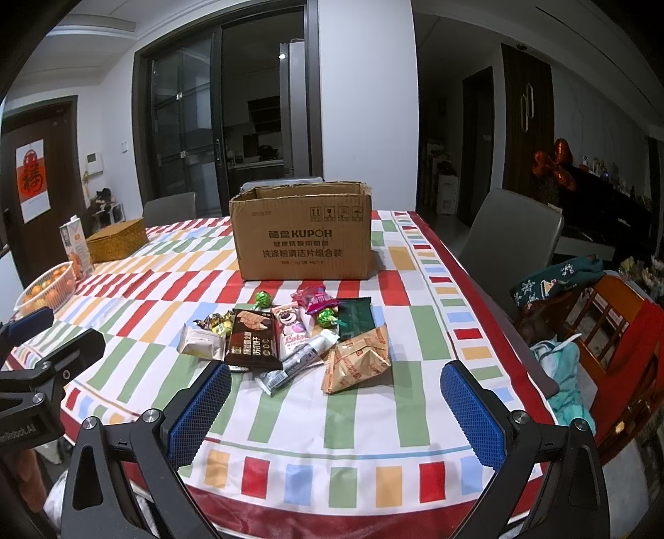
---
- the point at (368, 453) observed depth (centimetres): 18.7
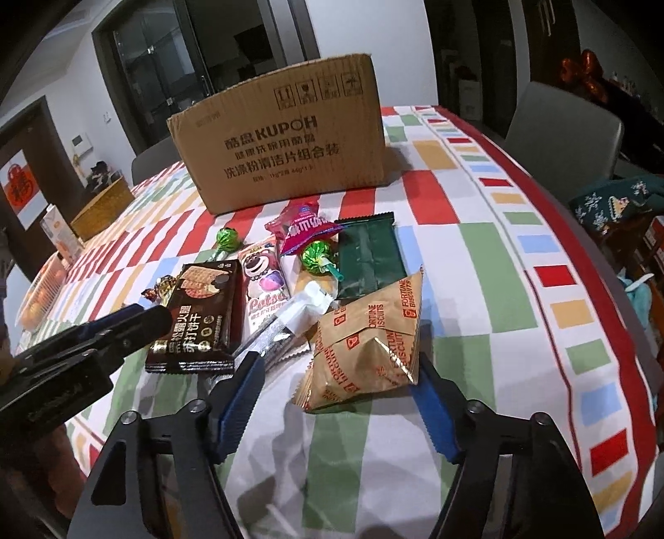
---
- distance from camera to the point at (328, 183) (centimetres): 26.9
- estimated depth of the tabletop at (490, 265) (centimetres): 17.1
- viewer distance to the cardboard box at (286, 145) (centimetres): 23.3
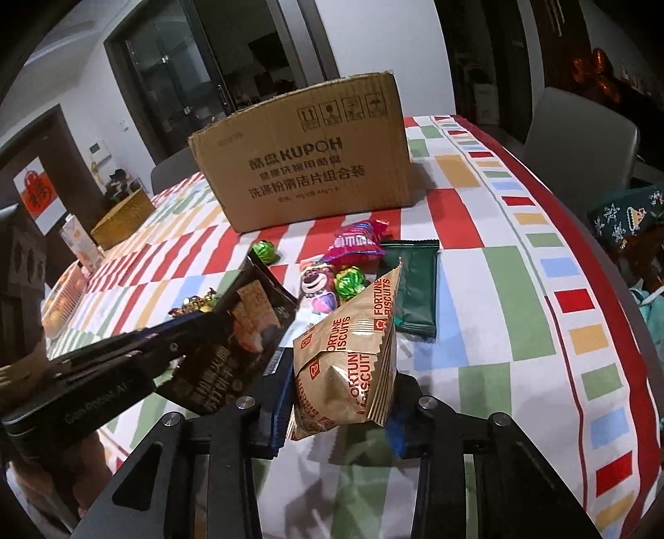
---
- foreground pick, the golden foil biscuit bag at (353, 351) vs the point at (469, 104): golden foil biscuit bag at (353, 351)
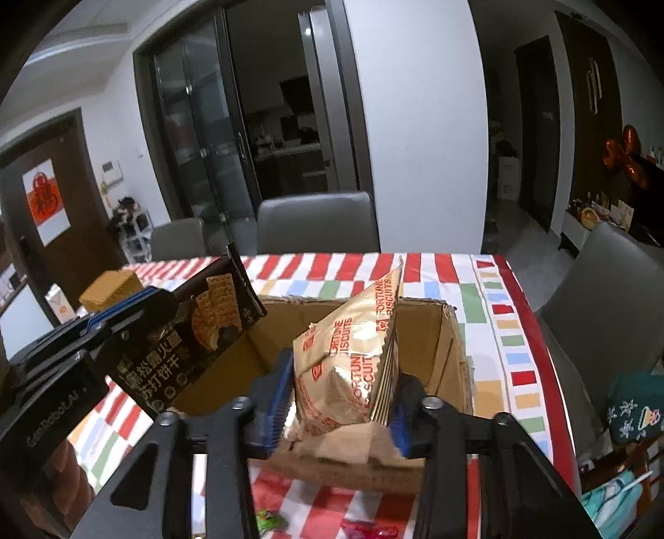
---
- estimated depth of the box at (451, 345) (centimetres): 19.3
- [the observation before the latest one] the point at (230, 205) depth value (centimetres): 28.9
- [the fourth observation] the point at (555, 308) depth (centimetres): 53.5
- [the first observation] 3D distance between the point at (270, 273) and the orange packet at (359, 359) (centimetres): 26.2
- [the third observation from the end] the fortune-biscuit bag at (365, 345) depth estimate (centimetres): 10.5
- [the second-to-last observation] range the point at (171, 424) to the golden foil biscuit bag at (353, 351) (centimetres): 6.6
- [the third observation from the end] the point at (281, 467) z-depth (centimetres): 11.1
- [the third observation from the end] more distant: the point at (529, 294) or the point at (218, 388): point at (529, 294)
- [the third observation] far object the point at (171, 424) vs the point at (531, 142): point at (531, 142)
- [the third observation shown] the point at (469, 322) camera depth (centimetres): 16.4
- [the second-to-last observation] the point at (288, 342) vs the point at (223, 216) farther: point at (223, 216)
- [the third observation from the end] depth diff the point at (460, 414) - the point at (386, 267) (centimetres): -10.8
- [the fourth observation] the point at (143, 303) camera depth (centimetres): 10.3
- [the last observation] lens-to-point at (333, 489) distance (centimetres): 21.2
